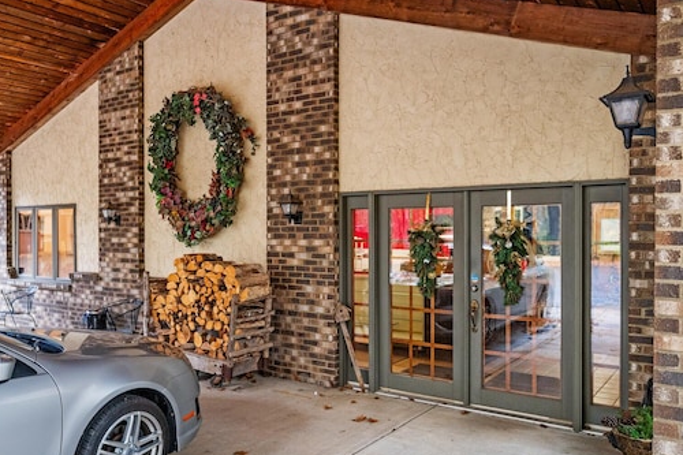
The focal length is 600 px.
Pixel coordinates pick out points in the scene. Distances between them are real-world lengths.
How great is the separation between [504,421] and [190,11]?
6580 millimetres

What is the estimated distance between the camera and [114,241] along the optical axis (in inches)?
358

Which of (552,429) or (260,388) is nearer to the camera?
(552,429)

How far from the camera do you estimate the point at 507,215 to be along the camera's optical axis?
585cm

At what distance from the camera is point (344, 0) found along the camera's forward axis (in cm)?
647

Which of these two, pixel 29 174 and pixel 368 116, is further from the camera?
pixel 29 174

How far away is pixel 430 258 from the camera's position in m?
6.18

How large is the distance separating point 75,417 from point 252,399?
298 centimetres

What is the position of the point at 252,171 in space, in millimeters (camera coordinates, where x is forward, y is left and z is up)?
(7551, 1133, 706)

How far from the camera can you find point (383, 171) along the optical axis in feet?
21.4

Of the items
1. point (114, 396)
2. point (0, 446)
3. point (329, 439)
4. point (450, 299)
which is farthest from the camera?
point (450, 299)

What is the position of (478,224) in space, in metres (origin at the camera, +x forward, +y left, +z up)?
(5.98, -1.36, 0.03)

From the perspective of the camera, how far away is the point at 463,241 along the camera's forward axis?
19.9 feet

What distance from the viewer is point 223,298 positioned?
6.59m

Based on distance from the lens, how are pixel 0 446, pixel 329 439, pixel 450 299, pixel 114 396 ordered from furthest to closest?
pixel 450 299
pixel 329 439
pixel 114 396
pixel 0 446

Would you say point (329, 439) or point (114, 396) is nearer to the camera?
point (114, 396)

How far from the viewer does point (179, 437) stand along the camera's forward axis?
4.10 meters

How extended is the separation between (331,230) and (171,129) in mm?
3027

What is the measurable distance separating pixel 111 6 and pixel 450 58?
16.6ft

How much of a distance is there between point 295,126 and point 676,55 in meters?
4.92

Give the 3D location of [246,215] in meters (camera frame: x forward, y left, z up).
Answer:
(7.62, 1.22, 0.16)

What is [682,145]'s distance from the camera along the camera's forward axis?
2631 mm

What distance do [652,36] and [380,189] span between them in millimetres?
2891
